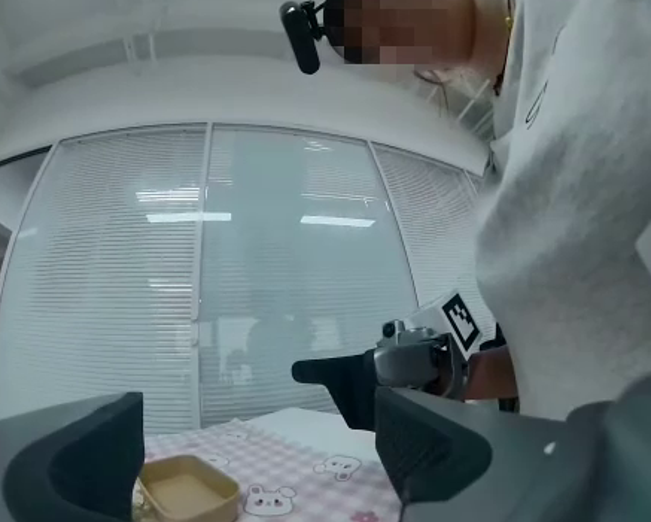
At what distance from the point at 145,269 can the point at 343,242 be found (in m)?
0.934

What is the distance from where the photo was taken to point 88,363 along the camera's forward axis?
513 mm

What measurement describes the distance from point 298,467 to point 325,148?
1.538m

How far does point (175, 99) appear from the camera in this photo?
114.2 cm

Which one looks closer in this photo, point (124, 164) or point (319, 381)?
point (319, 381)

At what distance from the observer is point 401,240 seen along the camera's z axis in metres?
1.301

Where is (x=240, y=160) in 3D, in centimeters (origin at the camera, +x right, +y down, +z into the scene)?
(-44.1, -56.6, 112.9)

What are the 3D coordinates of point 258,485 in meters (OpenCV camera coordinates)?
(-0.089, 0.374, 0.257)

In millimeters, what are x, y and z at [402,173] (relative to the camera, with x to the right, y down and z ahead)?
(560, -615, 1583)

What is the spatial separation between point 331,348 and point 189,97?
178.5cm

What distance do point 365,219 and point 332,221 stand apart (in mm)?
202

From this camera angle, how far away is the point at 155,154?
0.976 metres

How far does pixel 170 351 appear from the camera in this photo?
2.202ft

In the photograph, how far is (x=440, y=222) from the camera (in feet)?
5.014

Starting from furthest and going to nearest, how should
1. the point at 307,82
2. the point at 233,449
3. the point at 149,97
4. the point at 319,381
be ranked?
the point at 307,82, the point at 149,97, the point at 233,449, the point at 319,381

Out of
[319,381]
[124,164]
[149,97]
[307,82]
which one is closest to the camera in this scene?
[319,381]

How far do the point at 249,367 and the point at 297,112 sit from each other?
160.4 centimetres

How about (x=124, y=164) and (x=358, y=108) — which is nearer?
(x=124, y=164)

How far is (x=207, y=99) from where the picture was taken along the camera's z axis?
4.032ft

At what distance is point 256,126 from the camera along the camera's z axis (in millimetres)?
1265

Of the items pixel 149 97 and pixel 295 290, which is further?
pixel 149 97

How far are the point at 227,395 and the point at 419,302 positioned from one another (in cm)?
102.7

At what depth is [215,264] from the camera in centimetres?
86.7
